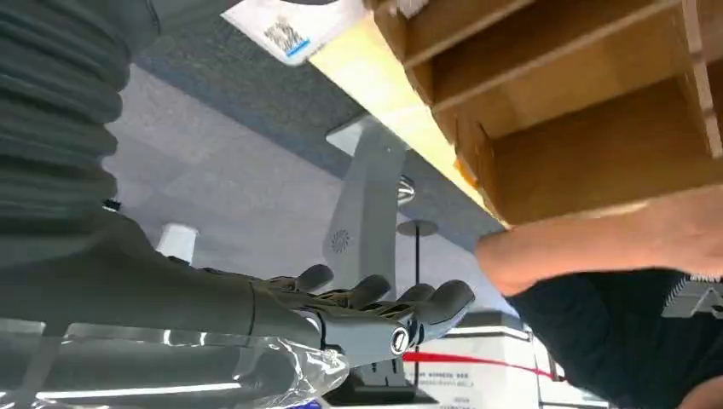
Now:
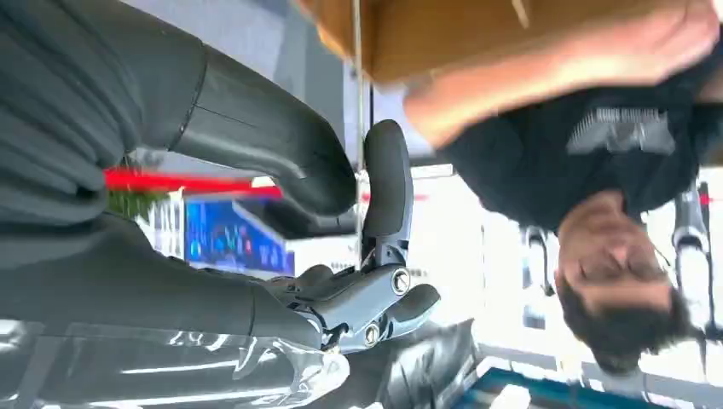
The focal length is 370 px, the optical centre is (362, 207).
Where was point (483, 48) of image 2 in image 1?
[665, 189]
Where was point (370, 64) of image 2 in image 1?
[506, 206]
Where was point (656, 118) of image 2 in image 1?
out of view
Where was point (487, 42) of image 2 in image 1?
[668, 182]
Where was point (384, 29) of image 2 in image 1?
[521, 172]
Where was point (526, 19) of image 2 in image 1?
out of view
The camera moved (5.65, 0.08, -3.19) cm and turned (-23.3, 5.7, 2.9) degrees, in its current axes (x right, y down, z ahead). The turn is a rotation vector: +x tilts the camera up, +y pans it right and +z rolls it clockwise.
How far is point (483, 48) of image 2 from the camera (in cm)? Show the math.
Same point in image 1: (665, 189)
Lens distortion: small
With the camera's turn undone = (665, 189) rotated by (23.3, -5.7, -2.9) degrees = (633, 18)
Shift in x = 633 - 483 = 150 px
Pixels from centre = 633 - 362 = 271 px
Depth = (focal length * move right - pixels from centre * move ahead) / shift = (370 * 5.65 - 271 * (-3.19)) / 150 = (2090.5 - (-864.49)) / 150 = 2954.99 / 150 = 19.7 cm
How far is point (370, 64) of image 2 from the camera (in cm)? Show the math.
Same point in image 1: (506, 206)
Lens distortion: small
With the camera's turn undone = (506, 206) rotated by (23.3, -5.7, -2.9) degrees = (471, 42)
Shift in x = 471 - 370 = 101 px
Pixels from centre = 471 - 362 = 109 px
Depth = (focal length * move right - pixels from centre * move ahead) / shift = (370 * 5.65 - 109 * (-3.19)) / 101 = (2090.5 - (-347.71)) / 101 = 2438.21 / 101 = 24.1 cm
